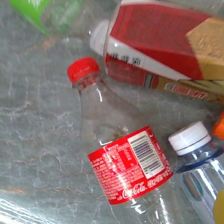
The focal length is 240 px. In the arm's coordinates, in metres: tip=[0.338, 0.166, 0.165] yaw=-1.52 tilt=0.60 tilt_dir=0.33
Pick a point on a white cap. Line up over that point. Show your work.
White cap: pixel (194, 145)
Spot straight below the gripper: (117, 172)
Error right in the image ≈ 0.061 m
Error up in the image ≈ 0.021 m
Image right, in the arm's axes = (cos(yaw), sin(yaw)) = (cos(-1.52), sin(-1.52)) = (0.051, -0.999)
Image up, in the arm's axes = (-sin(yaw), cos(yaw)) = (0.999, 0.051)
Move = error right × image right + error up × image up = 0.061 × (0.051, -0.999) + 0.021 × (0.999, 0.051) = (0.024, -0.060) m
New position = tip + move = (0.338, 0.166) + (0.024, -0.060) = (0.362, 0.106) m
Length of the move = √(0.024² + (-0.060)²) = 0.065 m
Lined up already (within 0.02 m)? 0.065 ≥ 0.02, so no
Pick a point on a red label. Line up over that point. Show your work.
Red label: pixel (129, 166)
Spot straight below the gripper: (117, 172)
Error right in the image ≈ 0.009 m
Error up in the image ≈ 0.005 m
Image right, in the arm's axes = (cos(yaw), sin(yaw)) = (cos(-1.52), sin(-1.52)) = (0.051, -0.999)
Image up, in the arm's axes = (-sin(yaw), cos(yaw)) = (0.999, 0.051)
Move = error right × image right + error up × image up = 0.009 × (0.051, -0.999) + 0.005 × (0.999, 0.051) = (0.005, -0.009) m
New position = tip + move = (0.338, 0.166) + (0.005, -0.009) = (0.343, 0.157) m
Length of the move = √(0.005² + (-0.009)²) = 0.010 m
Lined up already (within 0.02 m)? 0.010 < 0.02, so yes
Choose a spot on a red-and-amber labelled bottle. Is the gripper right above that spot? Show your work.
Red-and-amber labelled bottle: pixel (189, 54)
Spot straight below the gripper: (117, 172)
Error right in the image ≈ 0.056 m
Error up in the image ≈ 0.087 m
Image right, in the arm's axes = (cos(yaw), sin(yaw)) = (cos(-1.52), sin(-1.52)) = (0.051, -0.999)
Image up, in the arm's axes = (-sin(yaw), cos(yaw)) = (0.999, 0.051)
Move = error right × image right + error up × image up = 0.056 × (0.051, -0.999) + 0.087 × (0.999, 0.051) = (0.090, -0.052) m
New position = tip + move = (0.338, 0.166) + (0.090, -0.052) = (0.428, 0.114) m
Length of the move = √(0.090² + (-0.052)²) = 0.104 m
Lined up (within 0.02 m)? 0.104 ≥ 0.02, so no
